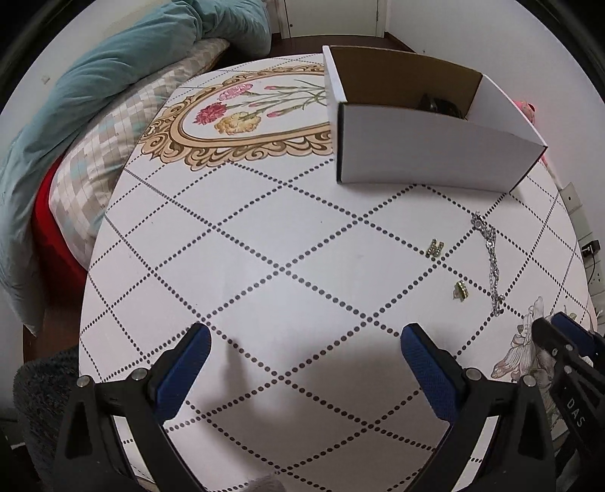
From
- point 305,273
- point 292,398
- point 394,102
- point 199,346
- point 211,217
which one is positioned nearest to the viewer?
point 199,346

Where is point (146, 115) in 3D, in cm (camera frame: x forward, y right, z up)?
(27.0, -27.1, 24.2)

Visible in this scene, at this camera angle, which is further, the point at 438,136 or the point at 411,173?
the point at 411,173

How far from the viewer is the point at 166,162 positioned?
7.91 inches

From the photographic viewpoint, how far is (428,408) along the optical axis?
0.107m

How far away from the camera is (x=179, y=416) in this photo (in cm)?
11.5

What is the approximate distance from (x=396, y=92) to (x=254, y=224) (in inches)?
7.87

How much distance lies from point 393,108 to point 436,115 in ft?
0.089

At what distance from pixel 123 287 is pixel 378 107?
228mm

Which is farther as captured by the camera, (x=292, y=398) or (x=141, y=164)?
(x=141, y=164)

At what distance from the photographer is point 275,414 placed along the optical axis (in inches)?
4.54

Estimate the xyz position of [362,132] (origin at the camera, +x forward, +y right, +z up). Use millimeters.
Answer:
(120, 34, 74)

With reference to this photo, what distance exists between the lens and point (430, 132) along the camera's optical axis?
113 millimetres

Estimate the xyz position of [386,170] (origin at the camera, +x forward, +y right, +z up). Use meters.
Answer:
(0.151, 0.059, 0.062)

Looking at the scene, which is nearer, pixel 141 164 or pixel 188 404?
pixel 188 404

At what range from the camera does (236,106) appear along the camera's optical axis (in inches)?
8.82

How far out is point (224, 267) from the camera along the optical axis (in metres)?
0.152

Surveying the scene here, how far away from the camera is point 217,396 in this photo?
12.1cm

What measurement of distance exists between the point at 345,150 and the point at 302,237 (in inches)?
2.52

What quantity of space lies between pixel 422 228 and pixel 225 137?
198 mm

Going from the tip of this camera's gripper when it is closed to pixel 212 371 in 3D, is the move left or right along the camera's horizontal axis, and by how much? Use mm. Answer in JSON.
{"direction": "left", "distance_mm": 59}

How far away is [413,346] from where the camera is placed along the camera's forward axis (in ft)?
0.319

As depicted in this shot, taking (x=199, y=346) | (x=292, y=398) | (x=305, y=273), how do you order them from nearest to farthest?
(x=199, y=346), (x=292, y=398), (x=305, y=273)

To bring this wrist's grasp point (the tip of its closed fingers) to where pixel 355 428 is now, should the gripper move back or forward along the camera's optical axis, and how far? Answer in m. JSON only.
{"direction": "back", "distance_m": 0.022}

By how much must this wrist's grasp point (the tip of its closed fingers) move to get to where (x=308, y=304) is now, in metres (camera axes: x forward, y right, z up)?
(0.008, 0.003, 0.006)

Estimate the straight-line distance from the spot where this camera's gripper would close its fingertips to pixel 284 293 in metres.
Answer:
0.021

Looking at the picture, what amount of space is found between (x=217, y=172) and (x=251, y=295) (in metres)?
0.115
